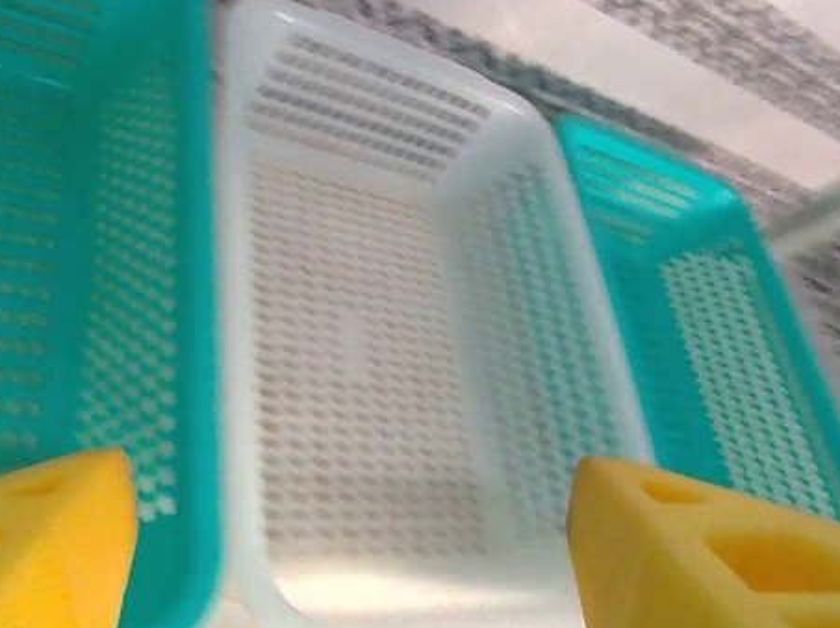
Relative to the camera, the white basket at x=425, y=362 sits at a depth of 50 cm.
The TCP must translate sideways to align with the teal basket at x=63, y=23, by 16 cm to the left.
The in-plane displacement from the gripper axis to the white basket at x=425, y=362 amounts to 5 cm to the right and 23 cm down.
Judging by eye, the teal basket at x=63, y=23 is 41 cm from the camera.
